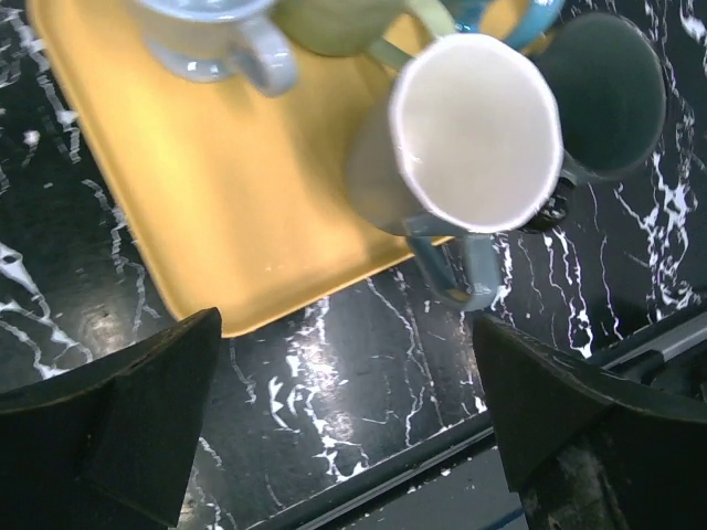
Which side of the white-lined mug do I put my fingers on to slide it closer to the gripper, right or left, in the camera view? Answer in JSON.
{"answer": "right"}
To slide the white-lined mug toward the centre of the photo, which side of it should you push on, left or right? Answer in JSON.
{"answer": "right"}
